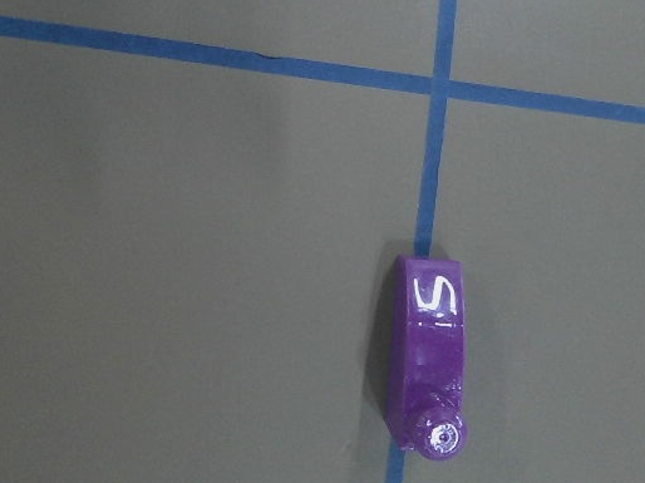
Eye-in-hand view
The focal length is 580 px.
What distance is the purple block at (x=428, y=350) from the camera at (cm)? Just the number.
29.4

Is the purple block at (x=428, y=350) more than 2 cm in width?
Yes

